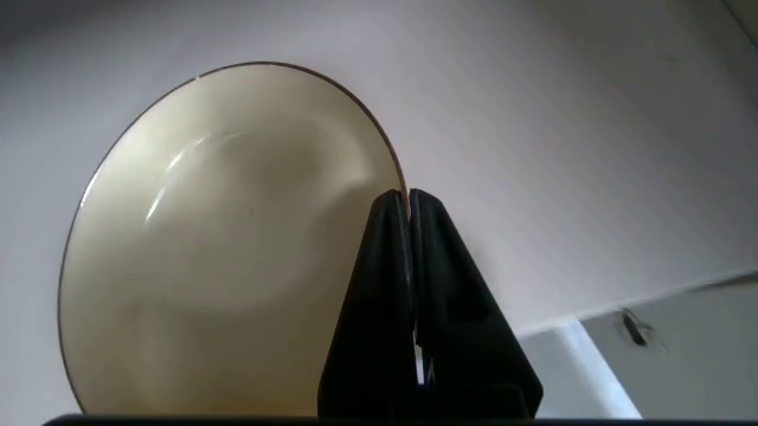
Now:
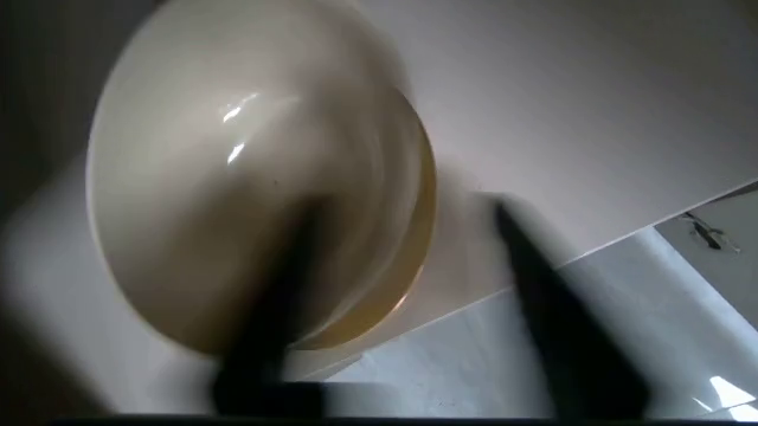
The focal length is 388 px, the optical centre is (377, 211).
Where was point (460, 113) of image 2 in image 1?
[444, 137]
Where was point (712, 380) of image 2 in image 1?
out of view
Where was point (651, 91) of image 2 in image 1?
[649, 158]
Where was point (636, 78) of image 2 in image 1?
[635, 142]
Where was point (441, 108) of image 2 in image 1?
[424, 127]
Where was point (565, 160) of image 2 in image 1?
[552, 210]
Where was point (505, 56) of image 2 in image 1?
[503, 90]
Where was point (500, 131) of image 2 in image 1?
[486, 166]
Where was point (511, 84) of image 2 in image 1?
[505, 119]
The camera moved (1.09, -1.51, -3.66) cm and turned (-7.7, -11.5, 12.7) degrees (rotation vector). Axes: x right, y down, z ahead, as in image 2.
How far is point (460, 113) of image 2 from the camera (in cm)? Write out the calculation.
Same point in image 1: (444, 137)
Lens distortion: small
Without the rotation = (444, 137) rotated by (7.7, 11.5, -12.7) degrees = (506, 52)
Parallax in y = 52 - 113 = -61 px
Pixels from centre = 52 - 211 = -159 px
Depth = (focal length · move down - pixels from centre · move ahead) / parallax = (388 · (-1.51) - (-159) · (-3.66)) / (-61) = (-585.88 - 581.94) / (-61) = -1167.82 / (-61) = 19.1 cm
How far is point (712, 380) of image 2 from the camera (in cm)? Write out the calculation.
Same point in image 1: out of view, so can't triangulate
Estimated depth ≈ 43.8 cm
